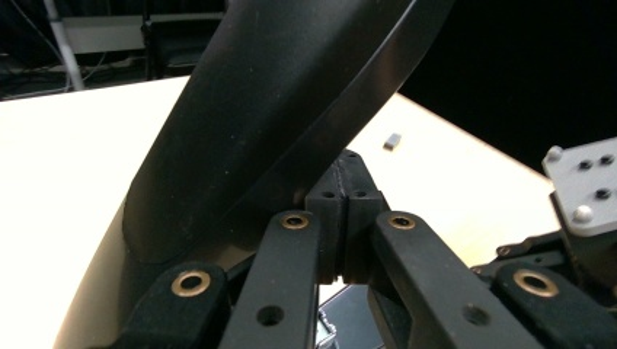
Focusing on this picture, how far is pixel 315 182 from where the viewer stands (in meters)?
0.085

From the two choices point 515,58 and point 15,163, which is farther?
point 515,58

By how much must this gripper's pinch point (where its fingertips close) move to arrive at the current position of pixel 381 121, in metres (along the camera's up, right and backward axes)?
(0.082, 0.097, -0.340)

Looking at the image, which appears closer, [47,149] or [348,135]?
[348,135]

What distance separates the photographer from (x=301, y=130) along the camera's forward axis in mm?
76

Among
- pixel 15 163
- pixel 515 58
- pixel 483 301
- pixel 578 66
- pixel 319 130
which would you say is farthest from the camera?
pixel 515 58

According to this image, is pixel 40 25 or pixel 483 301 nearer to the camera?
pixel 483 301

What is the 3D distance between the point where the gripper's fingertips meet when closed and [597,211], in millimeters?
109

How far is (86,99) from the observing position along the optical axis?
1.298 feet

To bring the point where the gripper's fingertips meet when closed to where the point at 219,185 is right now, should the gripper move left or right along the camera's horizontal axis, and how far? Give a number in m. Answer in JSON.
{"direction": "left", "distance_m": 0.033}

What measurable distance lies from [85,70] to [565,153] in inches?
74.08

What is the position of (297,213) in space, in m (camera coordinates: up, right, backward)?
(-0.010, -0.002, -0.080)

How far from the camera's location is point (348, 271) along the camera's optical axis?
3.40 inches

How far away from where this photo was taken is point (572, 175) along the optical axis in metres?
0.142

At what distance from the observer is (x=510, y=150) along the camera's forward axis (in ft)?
3.012

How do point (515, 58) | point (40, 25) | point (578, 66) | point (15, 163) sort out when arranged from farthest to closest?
point (40, 25)
point (515, 58)
point (578, 66)
point (15, 163)

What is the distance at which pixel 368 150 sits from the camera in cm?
39.0

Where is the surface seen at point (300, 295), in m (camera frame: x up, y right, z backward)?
(-0.021, -0.001, -0.053)

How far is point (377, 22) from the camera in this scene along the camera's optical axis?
0.231 ft

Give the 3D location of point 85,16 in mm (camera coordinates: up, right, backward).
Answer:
(705, -993, -1399)

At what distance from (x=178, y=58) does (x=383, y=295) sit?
1.169 meters

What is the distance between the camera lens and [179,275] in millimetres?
60

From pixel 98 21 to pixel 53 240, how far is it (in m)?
1.527

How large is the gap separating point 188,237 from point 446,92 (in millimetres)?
1066

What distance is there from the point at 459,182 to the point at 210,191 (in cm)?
34.6

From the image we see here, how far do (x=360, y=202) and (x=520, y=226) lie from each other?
1.032 ft

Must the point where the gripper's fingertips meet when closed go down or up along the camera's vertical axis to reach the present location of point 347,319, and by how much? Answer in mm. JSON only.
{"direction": "down", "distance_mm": 96}
